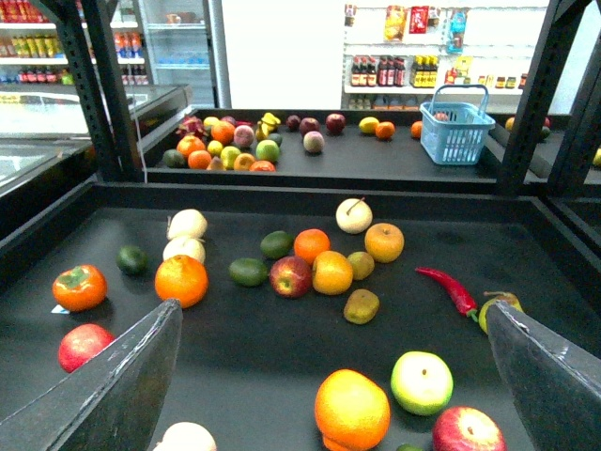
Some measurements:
Q: what is distance of the small yellowish fruit at x=359, y=264 to the camera
Give it in centimeters.
A: ~77.8 centimeters
Q: Need depth of the surface at x=376, y=263 from the camera. Give it in centimeters.
A: ~83.5 centimeters
Q: Which one's nearer, the green apple at x=423, y=381 or the red chilli at x=449, y=287?
A: the green apple
Q: Depth to the surface at x=351, y=263, please. Give it in centimeters.
A: ~78.0 centimeters
Q: how far away is the surface at x=112, y=155 from the camera in this shot
Give it in centimeters.
A: ~102.4 centimeters
